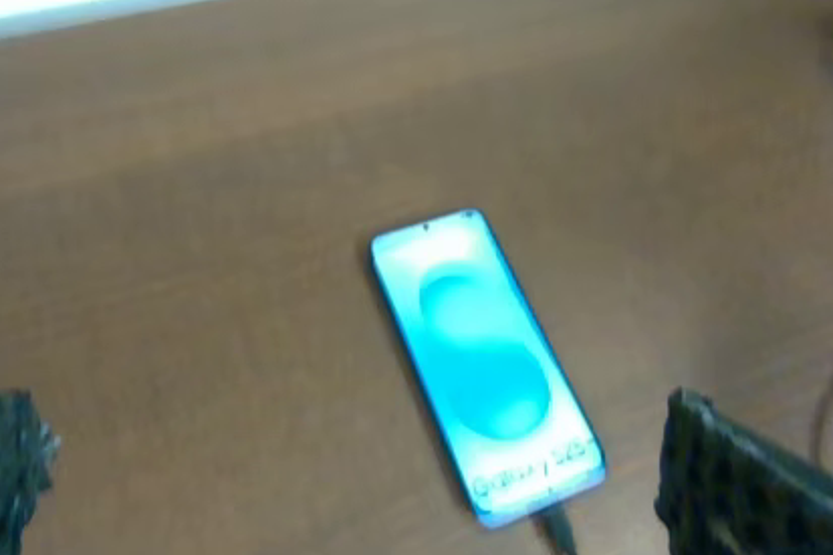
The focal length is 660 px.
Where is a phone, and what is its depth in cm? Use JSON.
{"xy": [513, 422], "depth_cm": 33.8}
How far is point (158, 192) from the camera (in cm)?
40.0
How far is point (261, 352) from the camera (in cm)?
35.4
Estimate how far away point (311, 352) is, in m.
0.357
